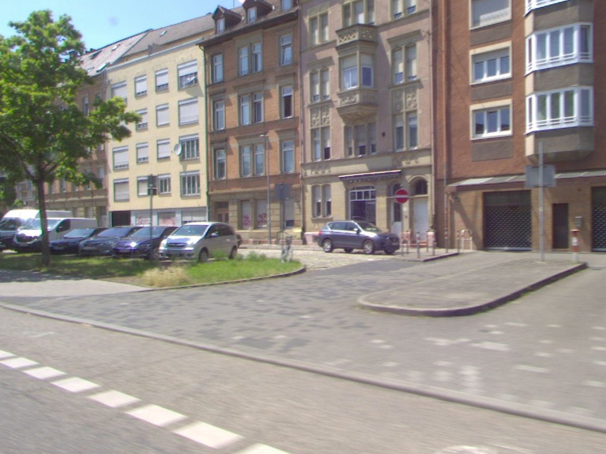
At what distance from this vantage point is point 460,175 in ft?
82.0

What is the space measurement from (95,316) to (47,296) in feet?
11.0

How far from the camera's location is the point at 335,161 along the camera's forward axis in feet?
102

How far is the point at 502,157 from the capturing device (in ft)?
76.8

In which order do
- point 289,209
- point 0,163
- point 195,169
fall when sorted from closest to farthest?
point 0,163, point 289,209, point 195,169

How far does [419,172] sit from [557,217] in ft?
24.9

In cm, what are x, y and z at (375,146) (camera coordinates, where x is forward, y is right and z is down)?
(2887, 427, -450)

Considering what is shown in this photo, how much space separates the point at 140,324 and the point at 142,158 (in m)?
38.9

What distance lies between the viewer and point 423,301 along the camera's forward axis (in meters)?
8.97

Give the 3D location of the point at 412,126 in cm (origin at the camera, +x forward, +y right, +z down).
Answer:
(2725, 611, -535)

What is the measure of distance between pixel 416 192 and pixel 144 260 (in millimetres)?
15368

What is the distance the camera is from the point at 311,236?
32.7 m

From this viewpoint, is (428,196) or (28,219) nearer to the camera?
(428,196)

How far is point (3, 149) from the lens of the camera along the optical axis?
1981cm

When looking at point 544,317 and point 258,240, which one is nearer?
point 544,317

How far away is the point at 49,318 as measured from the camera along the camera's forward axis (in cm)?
970

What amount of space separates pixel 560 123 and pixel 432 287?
47.9 feet

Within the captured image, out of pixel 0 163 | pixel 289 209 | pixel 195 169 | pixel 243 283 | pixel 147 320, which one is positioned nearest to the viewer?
pixel 147 320

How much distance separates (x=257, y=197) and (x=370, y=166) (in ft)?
32.6

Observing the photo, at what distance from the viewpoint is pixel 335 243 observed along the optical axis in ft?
84.2

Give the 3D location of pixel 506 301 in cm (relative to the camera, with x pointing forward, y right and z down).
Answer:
(916, 389, 137)

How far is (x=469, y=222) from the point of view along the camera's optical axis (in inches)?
976

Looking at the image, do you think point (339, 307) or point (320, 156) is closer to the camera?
point (339, 307)
